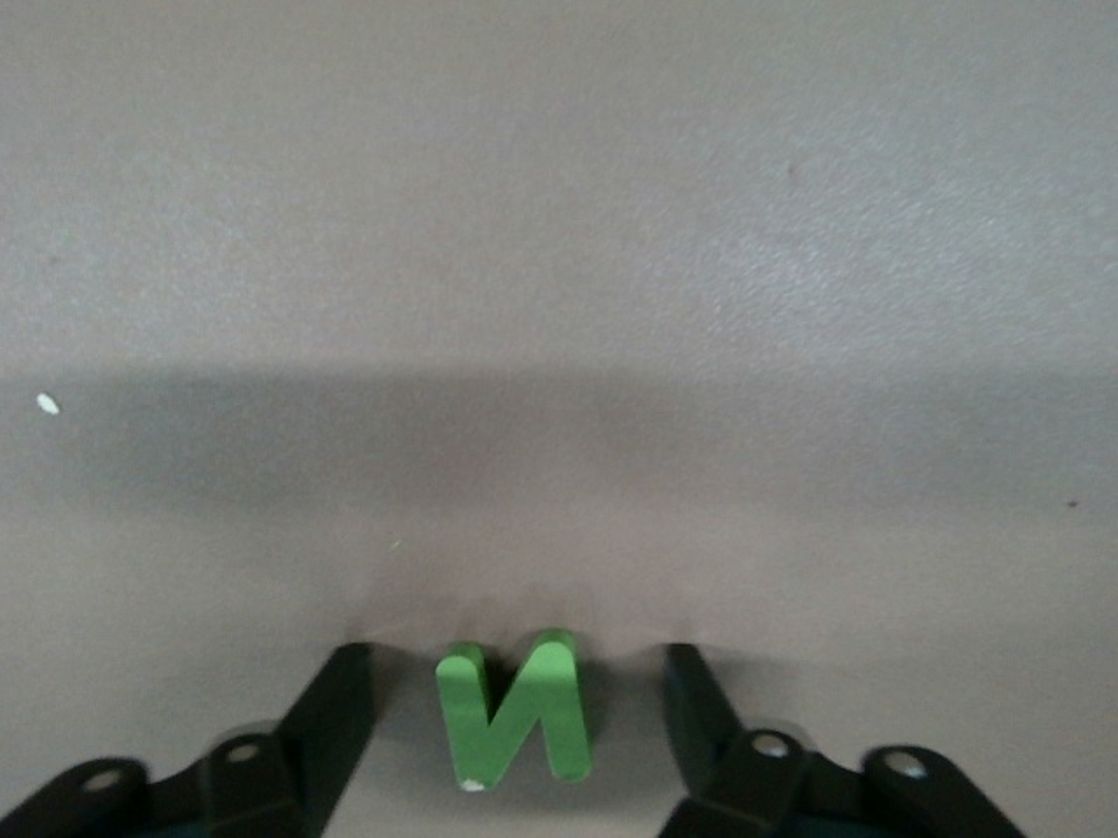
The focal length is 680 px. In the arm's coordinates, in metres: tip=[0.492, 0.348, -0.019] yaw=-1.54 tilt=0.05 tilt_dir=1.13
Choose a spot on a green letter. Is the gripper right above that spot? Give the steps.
Green letter: at (486, 737)
Where the gripper would land: (518, 667)
Error right in the picture ≈ -0.004 m
Error up in the picture ≈ -0.005 m
Picture right, in the arm's axes = (cos(yaw), sin(yaw)) = (cos(-1.54), sin(-1.54)) = (0.031, -1.000)
Picture up, in the arm's axes = (-sin(yaw), cos(yaw)) = (1.000, 0.031)
Move = error right × picture right + error up × picture up = -0.004 × (0.031, -1.000) + (-0.005) × (1.000, 0.031) = (-0.005, 0.004) m
Target = tip + move = (0.492, 0.348) + (-0.005, 0.004) = (0.487, 0.352) m
Distance to move = √((-0.005)² + 0.004²) = 0.006 m
Lined up (within 0.02 m)? 0.006 < 0.02, so yes
